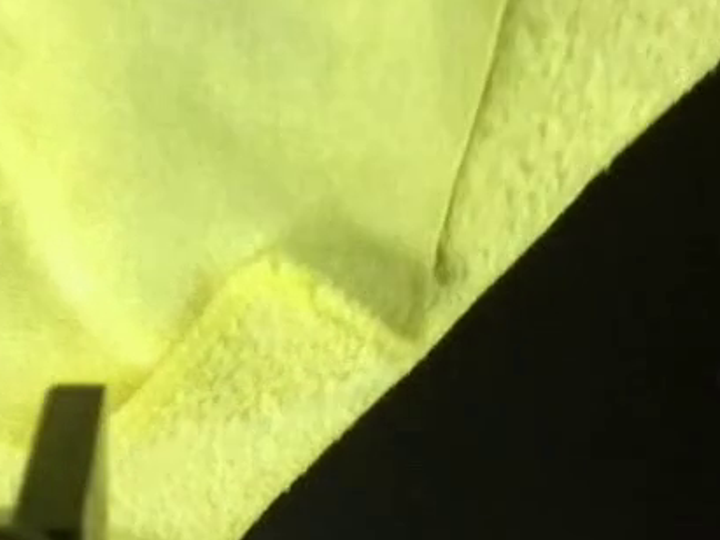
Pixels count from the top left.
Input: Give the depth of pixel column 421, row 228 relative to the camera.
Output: Maybe 24.5 cm.
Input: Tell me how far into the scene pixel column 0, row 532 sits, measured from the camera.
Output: 11.7 cm or so.
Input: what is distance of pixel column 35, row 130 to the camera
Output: Roughly 22.2 cm from the viewpoint.
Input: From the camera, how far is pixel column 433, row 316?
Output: 25.8 cm.
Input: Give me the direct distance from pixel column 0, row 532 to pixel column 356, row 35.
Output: About 12.8 cm, straight-line.
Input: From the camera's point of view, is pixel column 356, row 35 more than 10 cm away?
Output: Yep
